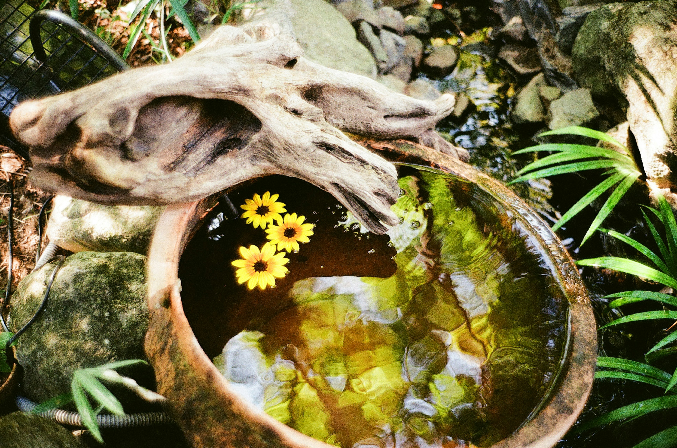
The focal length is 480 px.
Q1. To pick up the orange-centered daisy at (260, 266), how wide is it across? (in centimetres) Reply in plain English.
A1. The real width of the orange-centered daisy at (260, 266) is roughly 7.0 cm.

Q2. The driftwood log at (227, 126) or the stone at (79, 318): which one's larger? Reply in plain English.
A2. For the driftwood log at (227, 126) versus the stone at (79, 318), the larger object is the driftwood log.

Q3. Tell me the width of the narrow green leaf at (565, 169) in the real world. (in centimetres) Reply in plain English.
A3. A grasp on the narrow green leaf at (565, 169) requires a jaw opening of about 1.3 cm.

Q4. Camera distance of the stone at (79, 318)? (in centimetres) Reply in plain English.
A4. The stone at (79, 318) is at a depth of 59.9 cm.

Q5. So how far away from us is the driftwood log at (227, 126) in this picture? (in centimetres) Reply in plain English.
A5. Relative to the camera, the driftwood log at (227, 126) sits at a depth of 52.9 cm.

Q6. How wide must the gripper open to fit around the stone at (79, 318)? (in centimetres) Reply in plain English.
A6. Width-wise, the stone at (79, 318) comes in at 15.7 cm.

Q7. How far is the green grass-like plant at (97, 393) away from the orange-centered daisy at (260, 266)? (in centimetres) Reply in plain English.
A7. The orange-centered daisy at (260, 266) lies at a distance from the green grass-like plant at (97, 393) of about 23.0 cm.

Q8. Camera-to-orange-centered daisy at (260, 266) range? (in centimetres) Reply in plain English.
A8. By my estimate, the orange-centered daisy at (260, 266) is 61.9 cm from the camera.

